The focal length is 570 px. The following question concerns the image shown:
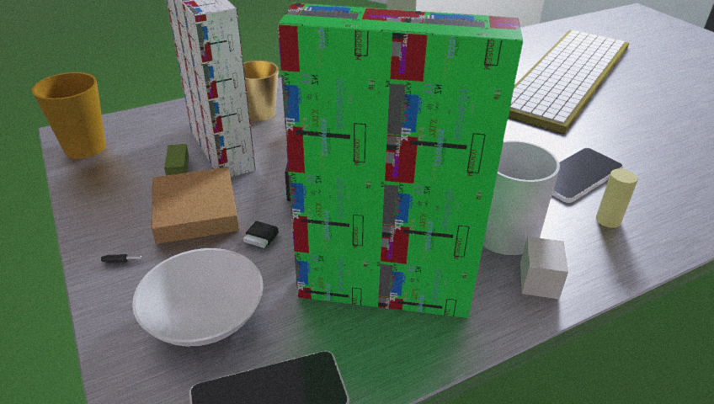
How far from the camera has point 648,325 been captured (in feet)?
5.009

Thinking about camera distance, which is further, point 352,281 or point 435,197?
point 352,281

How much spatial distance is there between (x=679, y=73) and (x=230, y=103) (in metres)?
0.900

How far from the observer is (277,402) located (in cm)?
53.9

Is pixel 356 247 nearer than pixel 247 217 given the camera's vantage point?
Yes

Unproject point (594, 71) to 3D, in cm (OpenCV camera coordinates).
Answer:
(45.8, -25.2, 110.4)

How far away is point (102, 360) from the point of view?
1.913 feet

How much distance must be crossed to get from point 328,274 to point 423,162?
0.593 ft

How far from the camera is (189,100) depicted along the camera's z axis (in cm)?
87.5

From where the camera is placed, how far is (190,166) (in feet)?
2.823

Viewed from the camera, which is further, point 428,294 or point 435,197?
point 428,294

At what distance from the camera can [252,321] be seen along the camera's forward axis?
0.626m

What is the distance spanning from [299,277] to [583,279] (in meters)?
0.337

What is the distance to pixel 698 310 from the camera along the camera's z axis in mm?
1569

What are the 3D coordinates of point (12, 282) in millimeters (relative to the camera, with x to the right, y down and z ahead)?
(-973, 227, 1619)

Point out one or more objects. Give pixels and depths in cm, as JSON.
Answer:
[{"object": "phone", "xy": [583, 173], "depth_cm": 84.4}, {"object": "plug", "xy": [261, 234], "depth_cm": 72.2}, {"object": "keyboard", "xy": [565, 80], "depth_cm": 107.0}, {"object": "cup", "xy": [72, 112], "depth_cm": 81.7}]

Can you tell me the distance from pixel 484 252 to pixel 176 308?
37.4cm

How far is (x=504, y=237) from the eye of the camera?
2.298 feet
